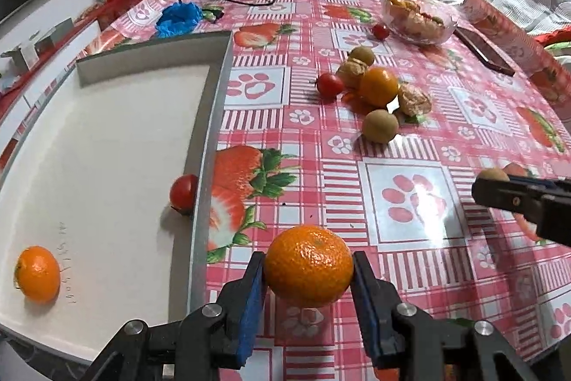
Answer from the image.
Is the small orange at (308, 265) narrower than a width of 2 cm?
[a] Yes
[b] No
[b] No
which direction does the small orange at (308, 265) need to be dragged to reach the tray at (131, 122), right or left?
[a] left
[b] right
[a] left
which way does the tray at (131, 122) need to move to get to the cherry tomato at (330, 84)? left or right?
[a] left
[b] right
[b] right
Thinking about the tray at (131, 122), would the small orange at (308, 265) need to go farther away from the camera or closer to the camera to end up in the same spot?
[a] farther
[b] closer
[a] farther
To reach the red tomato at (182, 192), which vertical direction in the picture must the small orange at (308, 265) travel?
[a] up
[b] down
[a] up
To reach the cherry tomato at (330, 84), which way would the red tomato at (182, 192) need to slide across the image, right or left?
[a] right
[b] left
[a] right
